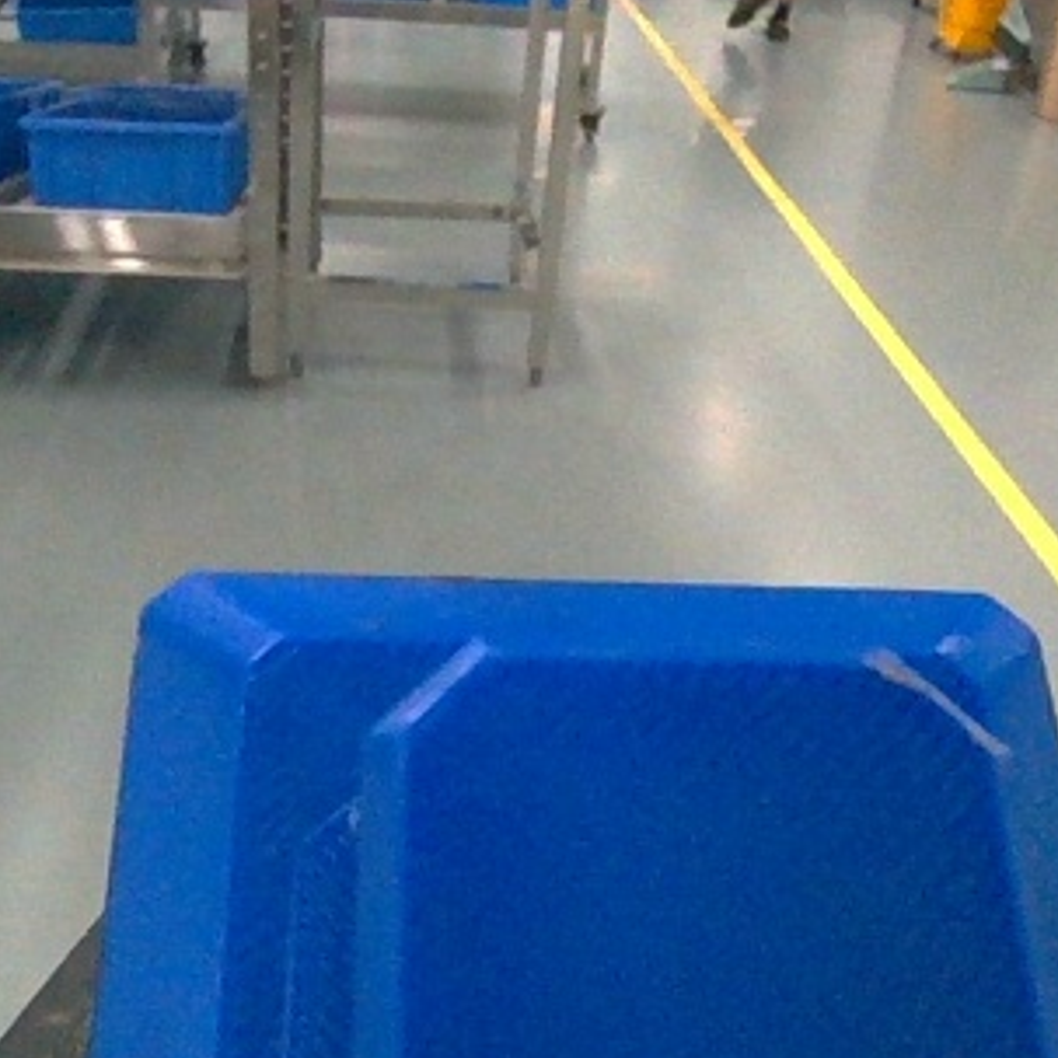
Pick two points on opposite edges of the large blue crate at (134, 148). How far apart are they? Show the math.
Real size ~ 36.3 cm
Edge pixels: (29, 148), (246, 148)
Size in pixels = 246 - 29 = 217 px
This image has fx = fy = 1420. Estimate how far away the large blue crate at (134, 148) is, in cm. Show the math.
Distance = focal length * real size / size in pixels = 1420 * 36.3 / 217 = 237.5 cm
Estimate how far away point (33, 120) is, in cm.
235.7
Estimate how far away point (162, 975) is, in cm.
6.3
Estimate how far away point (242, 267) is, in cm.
248.8
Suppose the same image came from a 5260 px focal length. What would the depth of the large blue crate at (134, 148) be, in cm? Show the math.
Distance = focal length * real size / size in pixels = 5260 * 36.3 / 217 = 879.9 cm
